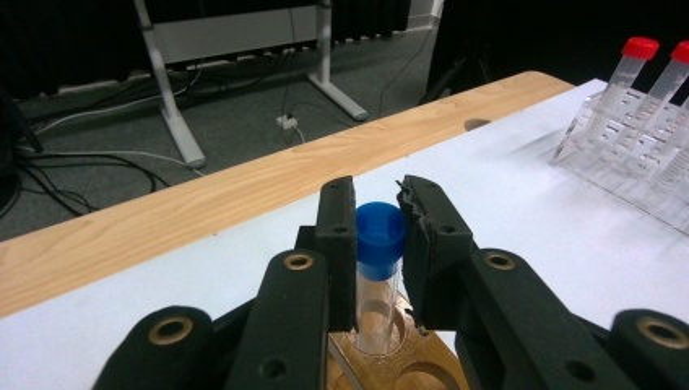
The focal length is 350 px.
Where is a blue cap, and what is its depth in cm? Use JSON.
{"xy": [379, 215], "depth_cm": 9.7}
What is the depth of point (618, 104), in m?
0.308
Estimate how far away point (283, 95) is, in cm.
176.1
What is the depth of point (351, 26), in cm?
226.3
